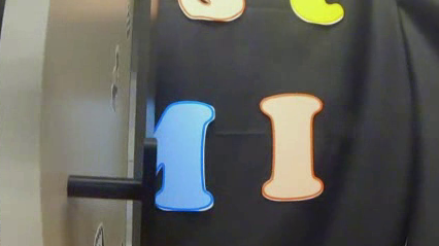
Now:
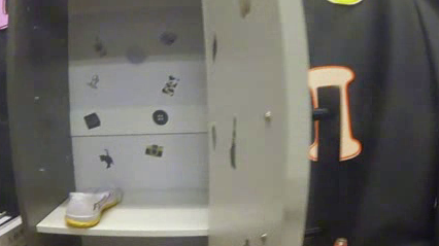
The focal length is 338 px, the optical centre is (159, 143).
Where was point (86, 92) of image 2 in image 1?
[18, 105]
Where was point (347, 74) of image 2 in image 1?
[315, 104]
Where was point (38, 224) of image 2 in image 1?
out of view
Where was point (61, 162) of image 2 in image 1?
out of view
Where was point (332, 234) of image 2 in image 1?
out of view
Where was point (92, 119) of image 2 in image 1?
hidden
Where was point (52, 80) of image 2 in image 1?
out of view
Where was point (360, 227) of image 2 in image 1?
out of view
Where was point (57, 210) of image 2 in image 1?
out of view
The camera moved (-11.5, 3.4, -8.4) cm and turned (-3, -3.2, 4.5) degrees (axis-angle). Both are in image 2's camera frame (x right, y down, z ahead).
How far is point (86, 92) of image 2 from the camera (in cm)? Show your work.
Match in image 1: (18, 105)
Lens distortion: too large to triangulate
Depth by eye ~ 86.3 cm
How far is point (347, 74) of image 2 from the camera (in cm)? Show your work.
Match in image 1: (315, 104)
Lens distortion: too large to triangulate
Depth by eye ~ 87.5 cm
